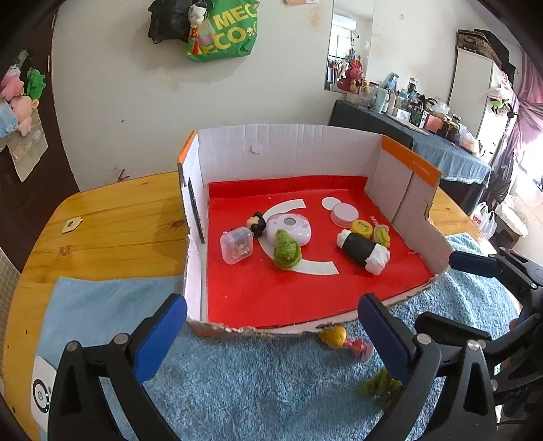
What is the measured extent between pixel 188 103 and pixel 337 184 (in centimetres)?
105.5

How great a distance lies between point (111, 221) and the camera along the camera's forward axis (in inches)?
10.49

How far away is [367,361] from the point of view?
0.15 metres

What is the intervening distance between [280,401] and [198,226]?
19.3cm

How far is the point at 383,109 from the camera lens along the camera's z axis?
0.91 m

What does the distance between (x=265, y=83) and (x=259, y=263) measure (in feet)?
3.76

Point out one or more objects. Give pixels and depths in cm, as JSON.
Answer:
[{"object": "open-fronted box", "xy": [292, 149], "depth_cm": 27.3}]

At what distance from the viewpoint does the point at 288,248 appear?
0.20 m

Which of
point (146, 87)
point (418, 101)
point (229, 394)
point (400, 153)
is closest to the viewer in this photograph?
point (229, 394)

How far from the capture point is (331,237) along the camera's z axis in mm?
252

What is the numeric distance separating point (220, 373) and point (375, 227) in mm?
238

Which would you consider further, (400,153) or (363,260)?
(400,153)

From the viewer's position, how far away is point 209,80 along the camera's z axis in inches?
33.84

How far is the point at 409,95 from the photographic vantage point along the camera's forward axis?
92.5 centimetres

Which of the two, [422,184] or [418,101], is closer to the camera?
[422,184]

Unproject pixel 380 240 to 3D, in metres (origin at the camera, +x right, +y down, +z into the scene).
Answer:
(0.135, 0.006, 0.233)

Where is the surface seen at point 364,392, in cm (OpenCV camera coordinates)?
(7.7, 13.0, 12.4)

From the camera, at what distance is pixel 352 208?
27.8 cm
